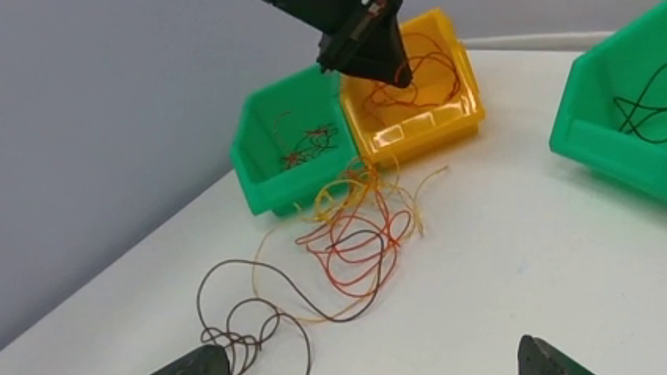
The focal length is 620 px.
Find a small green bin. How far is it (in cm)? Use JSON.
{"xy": [639, 90], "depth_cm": 47.6}
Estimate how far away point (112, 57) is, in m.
0.69
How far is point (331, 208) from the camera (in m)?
0.60
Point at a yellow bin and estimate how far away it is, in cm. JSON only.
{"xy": [406, 137], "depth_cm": 57.4}
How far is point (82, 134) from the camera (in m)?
0.69
